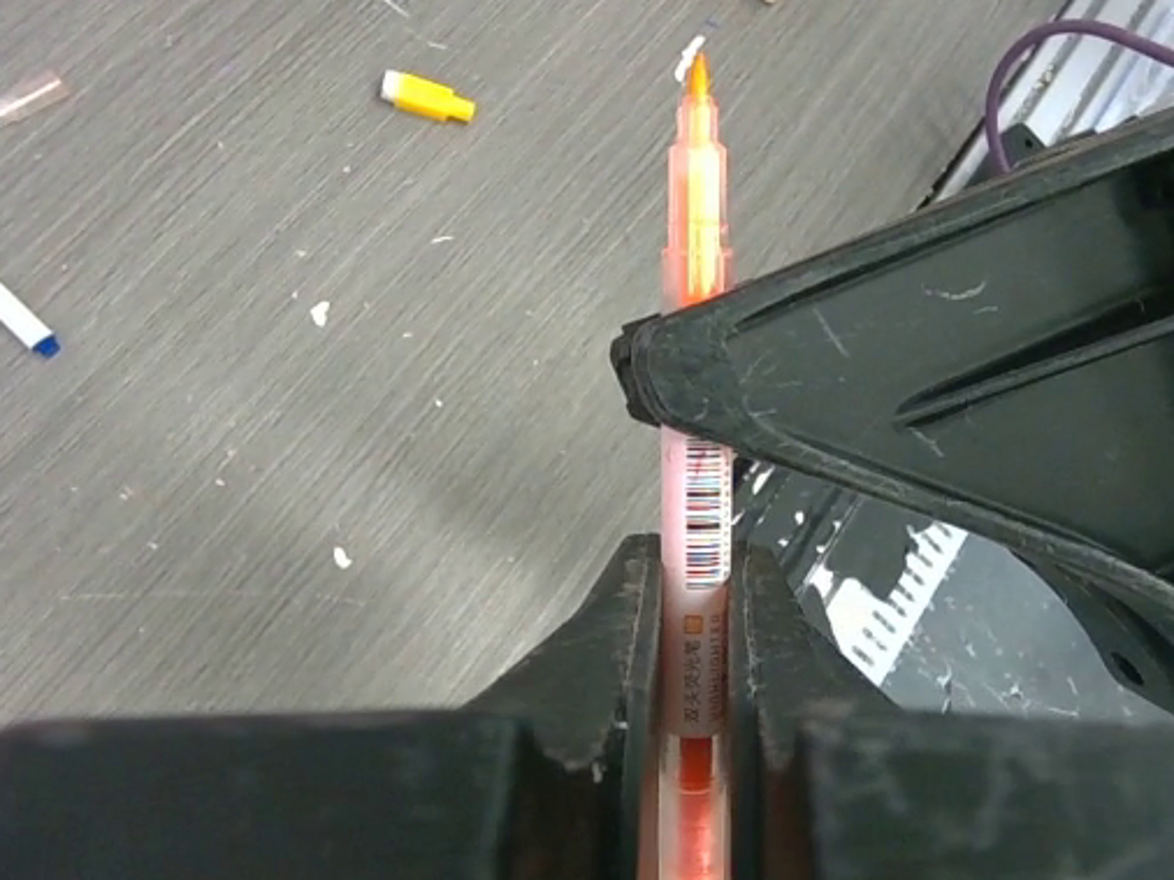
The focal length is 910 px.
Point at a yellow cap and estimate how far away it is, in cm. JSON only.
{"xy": [418, 96], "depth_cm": 41.3}
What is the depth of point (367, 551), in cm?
39.2
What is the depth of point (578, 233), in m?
0.45
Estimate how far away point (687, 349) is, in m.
0.11
